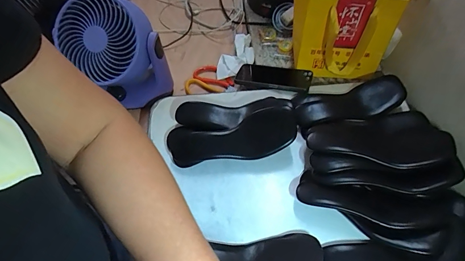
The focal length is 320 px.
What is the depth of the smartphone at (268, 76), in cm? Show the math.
Edges: (235, 75), (311, 82)
Physical size across the line of sight ≈ 16.6 cm
Size in pixels = √((311 − 235)² + (82 − 75)²) = 76 px
Distance from the camera = focal length × physical size / size in pixels = 320 × 16.6 / 76 = 69.9 cm
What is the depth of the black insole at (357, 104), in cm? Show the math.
Edges: (296, 117), (406, 89)
Physical size across the line of sight ≈ 21.7 cm
Size in pixels = √((406 − 296)² + (117 − 89)²) = 114 px
Distance from the camera = focal length × physical size / size in pixels = 320 × 21.7 / 114 = 60.9 cm
